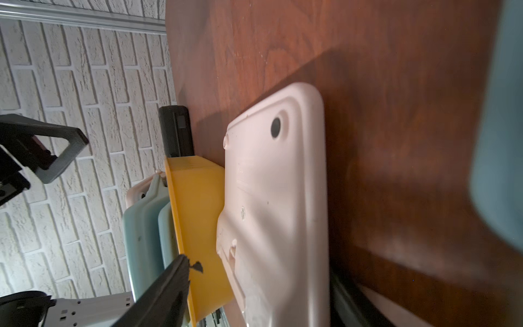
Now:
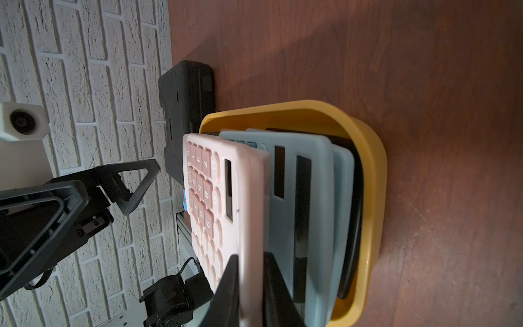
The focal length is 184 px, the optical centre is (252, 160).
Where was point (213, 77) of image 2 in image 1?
[187, 115]
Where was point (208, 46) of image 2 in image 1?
[184, 90]
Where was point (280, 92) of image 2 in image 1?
[209, 138]
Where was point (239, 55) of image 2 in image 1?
[193, 102]
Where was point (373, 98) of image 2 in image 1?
hidden
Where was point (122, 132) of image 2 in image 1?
[145, 157]
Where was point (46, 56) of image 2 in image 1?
[89, 109]
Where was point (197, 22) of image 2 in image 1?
[179, 69]
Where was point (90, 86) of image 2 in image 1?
[119, 125]
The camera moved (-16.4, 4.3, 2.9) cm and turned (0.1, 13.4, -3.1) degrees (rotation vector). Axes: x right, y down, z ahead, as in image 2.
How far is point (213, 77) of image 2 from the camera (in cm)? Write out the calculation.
Match in image 1: (187, 115)
Lens distortion: small, but non-square pixels can throw off triangulation
Depth: about 35.0 cm
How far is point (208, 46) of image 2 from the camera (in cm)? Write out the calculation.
Match in image 1: (184, 90)
Lens distortion: small, but non-square pixels can throw off triangulation
Depth: about 36.2 cm
